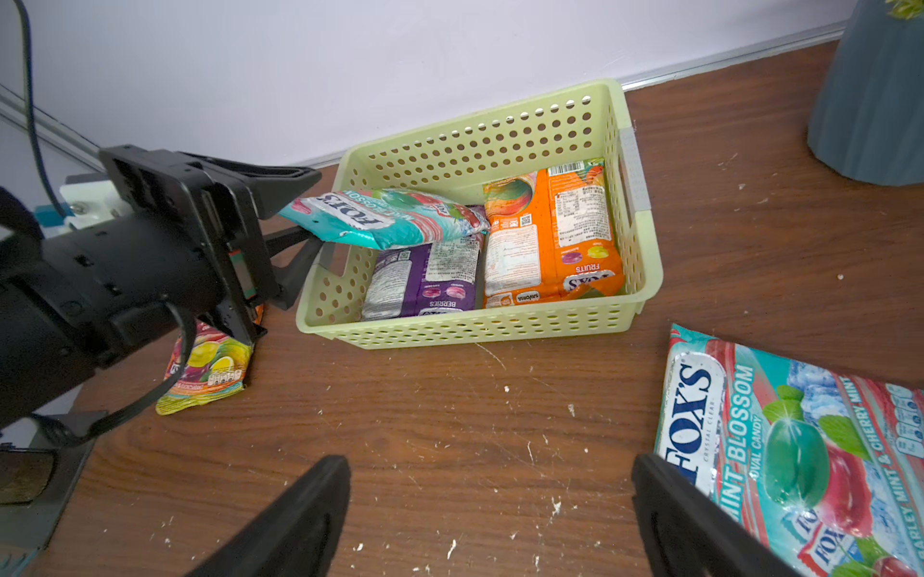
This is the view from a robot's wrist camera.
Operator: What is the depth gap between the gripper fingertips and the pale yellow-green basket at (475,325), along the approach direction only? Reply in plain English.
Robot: Close to 16 centimeters.
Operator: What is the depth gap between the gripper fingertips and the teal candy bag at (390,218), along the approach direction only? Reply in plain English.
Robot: Close to 24 centimeters.
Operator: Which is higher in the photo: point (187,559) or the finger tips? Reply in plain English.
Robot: In the photo, the finger tips appear higher than point (187,559).
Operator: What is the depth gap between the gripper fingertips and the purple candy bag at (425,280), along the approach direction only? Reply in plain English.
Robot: Close to 23 centimeters.
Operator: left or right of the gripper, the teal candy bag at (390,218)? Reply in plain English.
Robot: Looks like left.
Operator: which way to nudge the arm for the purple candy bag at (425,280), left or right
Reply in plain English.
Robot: Left, judging by the image.
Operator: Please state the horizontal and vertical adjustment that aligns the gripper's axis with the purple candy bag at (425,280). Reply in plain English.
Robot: The gripper should go 5 centimeters to the left and 5 centimeters down.
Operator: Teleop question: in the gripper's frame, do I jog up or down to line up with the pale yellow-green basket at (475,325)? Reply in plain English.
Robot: Go down.
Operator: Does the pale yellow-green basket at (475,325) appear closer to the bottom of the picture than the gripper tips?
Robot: No.
